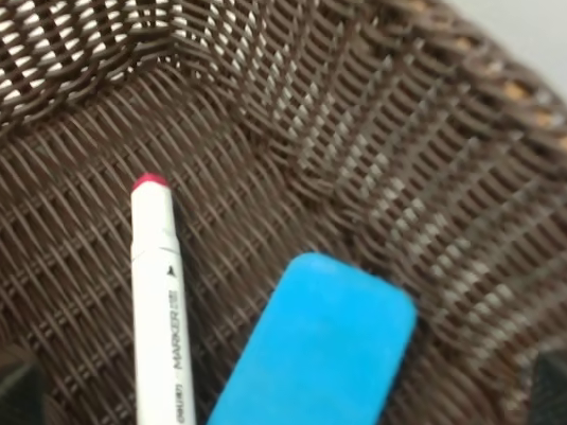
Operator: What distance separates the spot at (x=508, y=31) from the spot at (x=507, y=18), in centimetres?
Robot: 0.7 centimetres
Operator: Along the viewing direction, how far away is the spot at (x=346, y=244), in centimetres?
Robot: 31.8 centimetres
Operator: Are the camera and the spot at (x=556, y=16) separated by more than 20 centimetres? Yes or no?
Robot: yes
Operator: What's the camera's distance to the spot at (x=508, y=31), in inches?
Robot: 13.8 inches
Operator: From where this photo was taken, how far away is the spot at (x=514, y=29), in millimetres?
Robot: 350 millimetres
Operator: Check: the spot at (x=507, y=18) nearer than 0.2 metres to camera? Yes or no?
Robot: no
